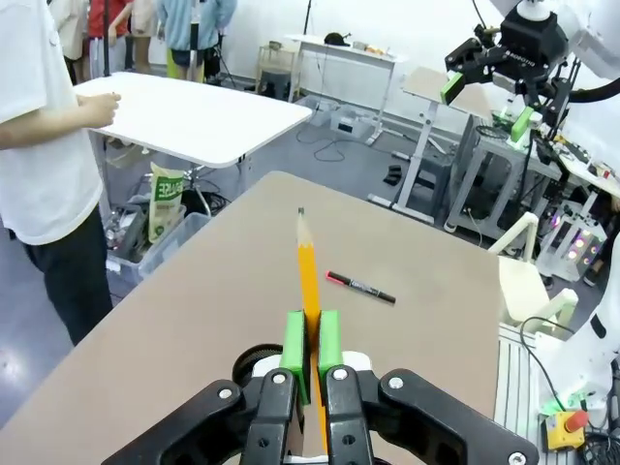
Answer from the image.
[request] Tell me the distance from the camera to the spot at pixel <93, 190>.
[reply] ~0.77 metres
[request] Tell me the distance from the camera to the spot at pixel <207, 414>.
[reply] ~0.09 metres
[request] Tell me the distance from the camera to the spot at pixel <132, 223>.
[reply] ~1.61 metres
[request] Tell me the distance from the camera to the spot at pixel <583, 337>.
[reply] ~0.57 metres
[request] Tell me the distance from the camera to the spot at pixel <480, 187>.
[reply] ~2.35 metres
